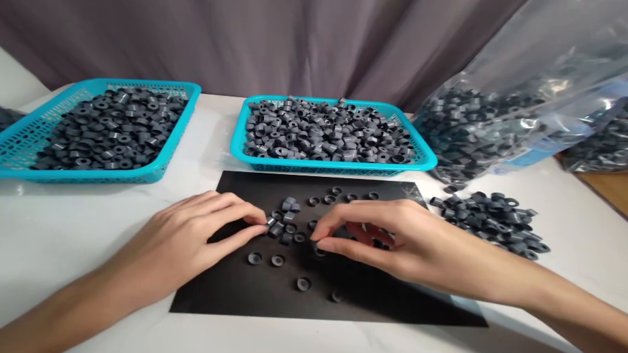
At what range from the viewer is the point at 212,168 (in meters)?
0.307

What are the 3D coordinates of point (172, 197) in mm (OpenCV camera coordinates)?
(-188, 38, 270)

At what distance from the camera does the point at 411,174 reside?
381mm

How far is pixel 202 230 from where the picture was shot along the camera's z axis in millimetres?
167

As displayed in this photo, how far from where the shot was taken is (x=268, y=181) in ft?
1.048

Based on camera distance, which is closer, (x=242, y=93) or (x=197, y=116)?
(x=197, y=116)

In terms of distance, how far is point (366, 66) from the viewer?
391 mm

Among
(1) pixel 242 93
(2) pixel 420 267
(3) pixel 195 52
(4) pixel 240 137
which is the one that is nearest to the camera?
(2) pixel 420 267

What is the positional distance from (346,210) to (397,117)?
30.1cm

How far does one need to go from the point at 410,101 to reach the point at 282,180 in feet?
1.316

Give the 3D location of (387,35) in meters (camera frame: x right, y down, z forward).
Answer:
(0.116, -0.298, 0.335)

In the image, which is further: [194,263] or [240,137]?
[240,137]

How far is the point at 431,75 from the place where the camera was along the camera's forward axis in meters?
0.432

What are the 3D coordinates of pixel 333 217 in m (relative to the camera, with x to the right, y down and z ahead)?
(0.015, 0.045, 0.192)

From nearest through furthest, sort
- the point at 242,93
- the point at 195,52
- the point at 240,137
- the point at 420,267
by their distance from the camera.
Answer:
the point at 420,267 → the point at 240,137 → the point at 195,52 → the point at 242,93

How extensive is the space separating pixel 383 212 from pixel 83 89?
520 millimetres

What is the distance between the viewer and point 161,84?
34.7 cm

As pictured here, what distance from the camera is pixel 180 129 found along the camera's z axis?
0.887 ft

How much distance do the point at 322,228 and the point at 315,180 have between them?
0.476 ft

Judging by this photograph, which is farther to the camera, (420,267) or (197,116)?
(197,116)

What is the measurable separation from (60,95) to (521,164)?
72.2 centimetres

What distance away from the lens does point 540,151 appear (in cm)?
35.4

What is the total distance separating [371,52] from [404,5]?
84 millimetres
